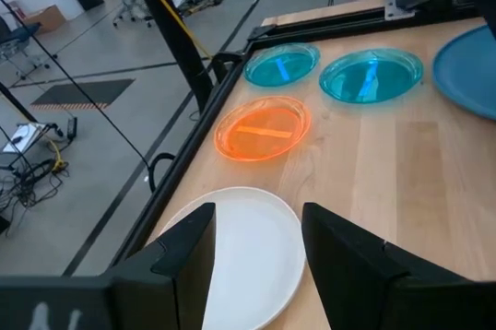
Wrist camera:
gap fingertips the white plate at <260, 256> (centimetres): 24
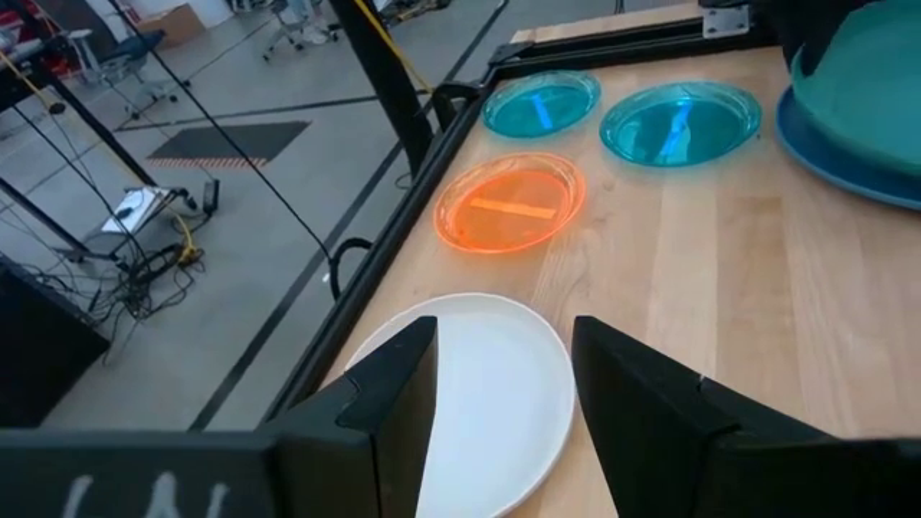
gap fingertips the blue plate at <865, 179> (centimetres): 40
